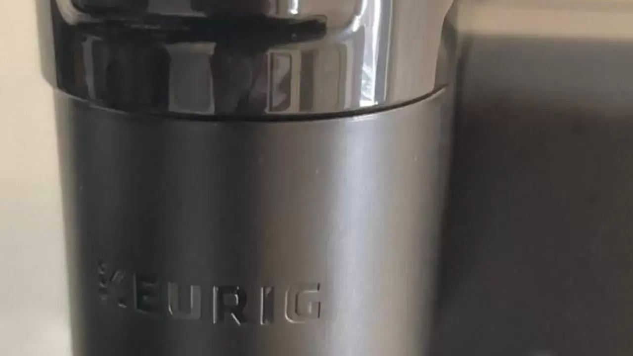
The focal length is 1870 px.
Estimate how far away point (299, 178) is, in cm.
41.4
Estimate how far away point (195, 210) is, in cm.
41.8
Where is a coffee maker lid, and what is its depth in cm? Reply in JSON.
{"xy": [251, 16], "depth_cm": 39.7}
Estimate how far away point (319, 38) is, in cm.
40.1
